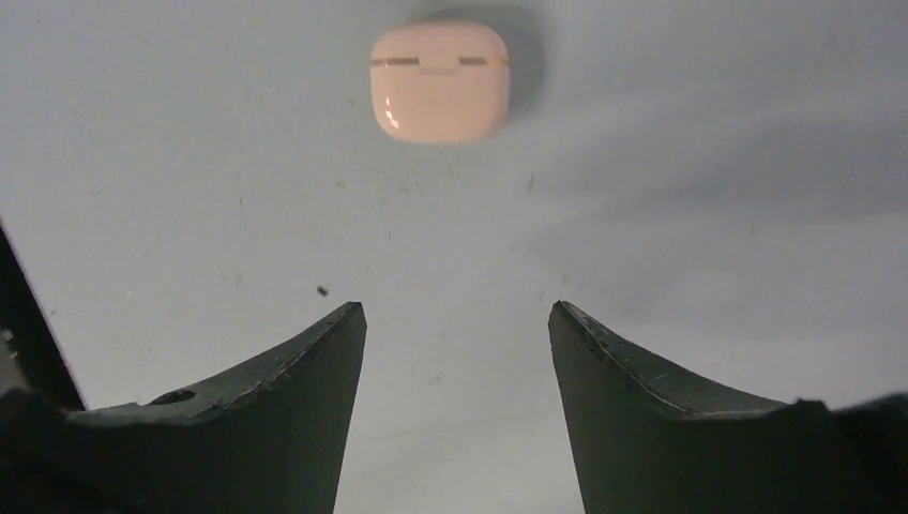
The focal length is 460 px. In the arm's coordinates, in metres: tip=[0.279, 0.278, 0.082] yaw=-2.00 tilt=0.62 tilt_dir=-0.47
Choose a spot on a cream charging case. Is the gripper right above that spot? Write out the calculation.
Cream charging case: pixel (439, 59)
Going straight down, the gripper lands at: (452, 256)
Gap right in the image ≈ -0.005 m
Gap up in the image ≈ 0.081 m
Image right, in the arm's axes = (cos(yaw), sin(yaw)) = (cos(-2.00), sin(-2.00)) = (-0.416, -0.909)
Image up, in the arm's axes = (-sin(yaw), cos(yaw)) = (0.909, -0.416)
Move = gap right × image right + gap up × image up = -0.005 × (-0.416, -0.909) + 0.081 × (0.909, -0.416) = (0.076, -0.029) m
New position = tip + move = (0.279, 0.278) + (0.076, -0.029) = (0.355, 0.249) m
Length of the move = √(0.076² + (-0.029)²) = 0.081 m
Lined up (within 0.02 m)? 0.081 ≥ 0.02, so no
